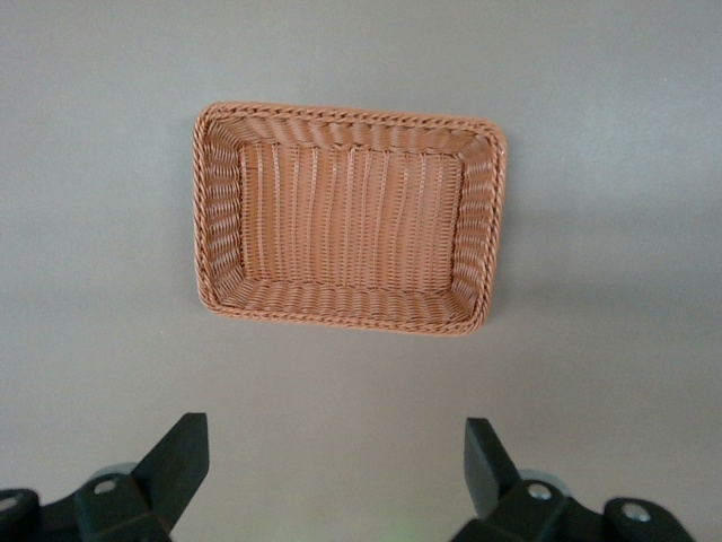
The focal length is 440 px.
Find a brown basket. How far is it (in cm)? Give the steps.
Position in the image: (342, 217)
Edge pixels: (195, 207), (499, 229)
Size in the image = sqrt((499 - 195)^2 + (229 - 207)^2) = 305 px
True size ≈ 34.5 cm
Depth = focal length * true size / size in the image = 440 * 34.5 / 305 = 49.8 cm
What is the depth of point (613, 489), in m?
0.625
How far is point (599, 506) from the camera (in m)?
0.626
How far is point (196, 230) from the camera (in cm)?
50.3
